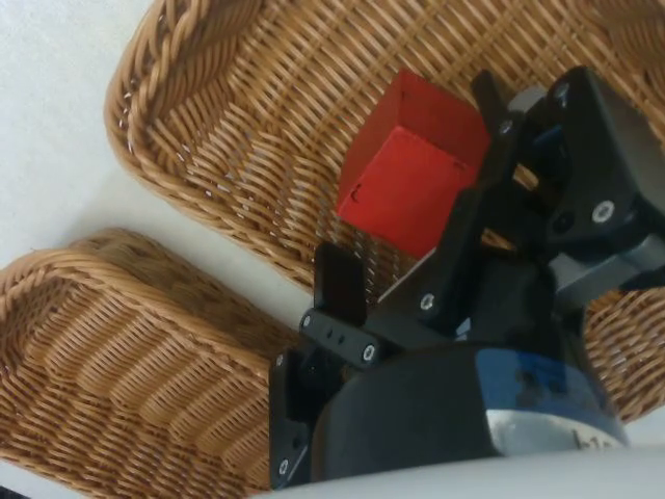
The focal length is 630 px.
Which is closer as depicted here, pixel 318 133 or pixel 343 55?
pixel 343 55

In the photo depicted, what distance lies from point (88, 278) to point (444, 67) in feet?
0.62

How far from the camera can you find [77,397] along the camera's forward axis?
0.44 m

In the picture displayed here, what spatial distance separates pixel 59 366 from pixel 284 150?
0.24m

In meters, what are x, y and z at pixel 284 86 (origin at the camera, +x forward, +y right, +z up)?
(0.280, -0.022, 0.077)

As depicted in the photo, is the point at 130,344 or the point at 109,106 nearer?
the point at 109,106

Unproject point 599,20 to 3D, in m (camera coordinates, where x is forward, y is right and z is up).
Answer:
(0.252, 0.104, 0.095)

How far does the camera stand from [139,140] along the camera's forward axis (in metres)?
0.25

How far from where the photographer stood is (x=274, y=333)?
39.0 cm

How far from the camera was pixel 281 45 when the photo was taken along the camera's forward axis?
26.9cm

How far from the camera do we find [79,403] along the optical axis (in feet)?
1.44

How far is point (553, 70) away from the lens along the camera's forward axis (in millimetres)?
267

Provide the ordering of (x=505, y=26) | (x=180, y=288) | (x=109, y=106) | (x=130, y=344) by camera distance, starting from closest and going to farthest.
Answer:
(x=109, y=106) < (x=505, y=26) < (x=180, y=288) < (x=130, y=344)

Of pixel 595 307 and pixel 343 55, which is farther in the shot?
pixel 595 307

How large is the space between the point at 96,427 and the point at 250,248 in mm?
241

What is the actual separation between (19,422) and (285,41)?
0.31 meters

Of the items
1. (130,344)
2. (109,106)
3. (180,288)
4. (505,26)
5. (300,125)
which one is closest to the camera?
(109,106)

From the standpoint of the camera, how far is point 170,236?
362 mm

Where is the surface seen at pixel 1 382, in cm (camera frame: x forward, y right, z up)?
(41.3, -21.5, -7.9)

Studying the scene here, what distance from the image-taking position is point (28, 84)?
1.009ft

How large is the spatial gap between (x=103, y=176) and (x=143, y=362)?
0.14m

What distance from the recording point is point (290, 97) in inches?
11.16

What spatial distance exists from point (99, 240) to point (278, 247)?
122mm
